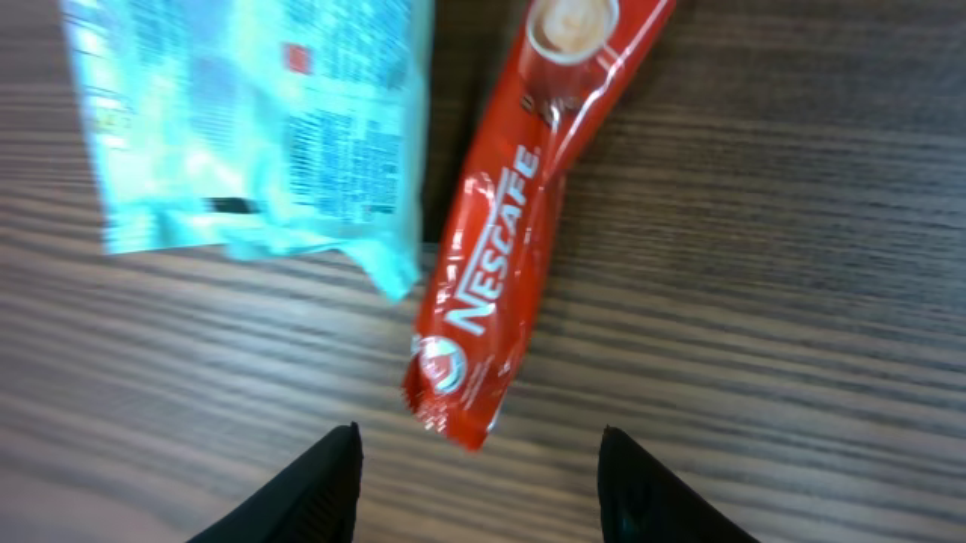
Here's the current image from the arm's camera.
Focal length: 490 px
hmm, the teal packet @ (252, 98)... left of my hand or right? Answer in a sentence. From the hand's current position, the teal packet is to the left.
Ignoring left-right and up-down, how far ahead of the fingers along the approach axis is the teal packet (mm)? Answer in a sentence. In the gripper's forward direction, the gap from the tips to the teal packet measures 32 millimetres.
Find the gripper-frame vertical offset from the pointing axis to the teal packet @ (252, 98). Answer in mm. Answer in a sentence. In the gripper's own frame, the vertical correction needed to align with the teal packet @ (252, 98) is 62 millimetres up.
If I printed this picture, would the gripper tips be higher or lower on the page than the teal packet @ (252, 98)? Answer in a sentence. In the picture, the gripper tips appear lower than the teal packet @ (252, 98).
